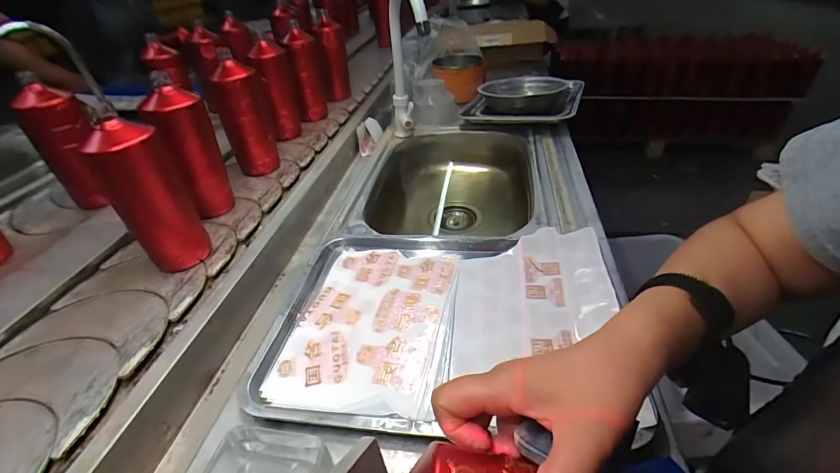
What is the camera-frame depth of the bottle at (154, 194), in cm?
51.1
